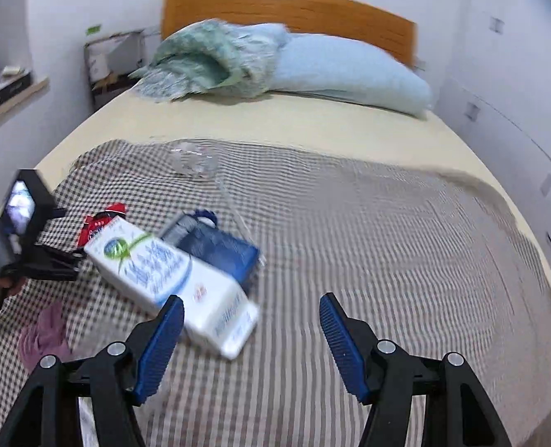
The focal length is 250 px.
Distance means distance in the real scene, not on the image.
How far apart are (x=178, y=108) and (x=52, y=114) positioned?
976 mm

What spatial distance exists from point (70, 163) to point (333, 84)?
1.031m

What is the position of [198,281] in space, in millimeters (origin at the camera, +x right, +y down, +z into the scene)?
(-81, 61, 254)

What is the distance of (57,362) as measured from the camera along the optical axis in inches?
2.06

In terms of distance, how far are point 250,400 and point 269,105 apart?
35.99 inches

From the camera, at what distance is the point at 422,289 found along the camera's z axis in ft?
1.219

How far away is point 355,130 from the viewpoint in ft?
2.651

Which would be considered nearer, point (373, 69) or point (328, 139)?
point (328, 139)

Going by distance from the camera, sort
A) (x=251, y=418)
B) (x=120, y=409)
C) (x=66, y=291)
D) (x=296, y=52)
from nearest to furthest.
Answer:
(x=120, y=409) → (x=251, y=418) → (x=66, y=291) → (x=296, y=52)

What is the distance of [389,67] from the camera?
3.217 ft

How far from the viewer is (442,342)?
11.93 inches

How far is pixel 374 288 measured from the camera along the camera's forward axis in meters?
0.365

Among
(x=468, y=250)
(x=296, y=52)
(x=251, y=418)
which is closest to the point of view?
(x=251, y=418)

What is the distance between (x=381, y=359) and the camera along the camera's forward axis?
0.235 feet

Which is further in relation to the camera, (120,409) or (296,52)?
(296,52)

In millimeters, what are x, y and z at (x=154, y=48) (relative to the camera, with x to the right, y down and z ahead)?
(-788, -1218, 1287)

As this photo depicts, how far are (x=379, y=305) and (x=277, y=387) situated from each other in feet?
0.630

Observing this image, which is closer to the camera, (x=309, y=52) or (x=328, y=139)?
(x=328, y=139)

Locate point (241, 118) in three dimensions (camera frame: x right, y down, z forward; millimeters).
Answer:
(-102, -334, 755)

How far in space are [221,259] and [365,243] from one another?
0.264m

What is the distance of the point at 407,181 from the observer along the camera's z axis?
611mm

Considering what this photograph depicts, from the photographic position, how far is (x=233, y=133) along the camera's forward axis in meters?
0.673

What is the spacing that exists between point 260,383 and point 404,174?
24.71 inches
